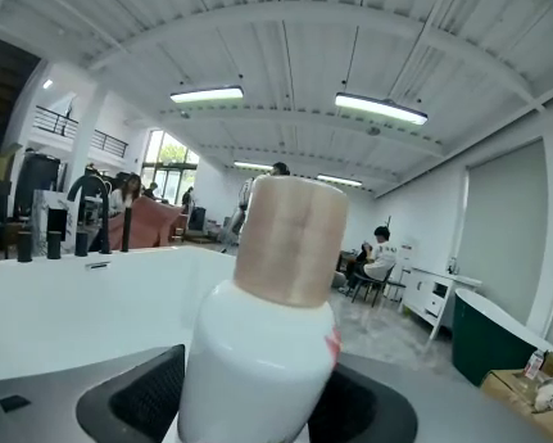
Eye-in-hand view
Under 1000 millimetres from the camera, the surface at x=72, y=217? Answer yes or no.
No.
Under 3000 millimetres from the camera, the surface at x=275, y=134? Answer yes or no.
No.
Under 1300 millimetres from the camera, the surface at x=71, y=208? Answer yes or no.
No.
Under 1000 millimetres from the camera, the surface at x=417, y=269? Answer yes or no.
No.
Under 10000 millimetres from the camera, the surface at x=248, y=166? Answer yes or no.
Yes.
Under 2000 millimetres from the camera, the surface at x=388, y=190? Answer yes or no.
No.
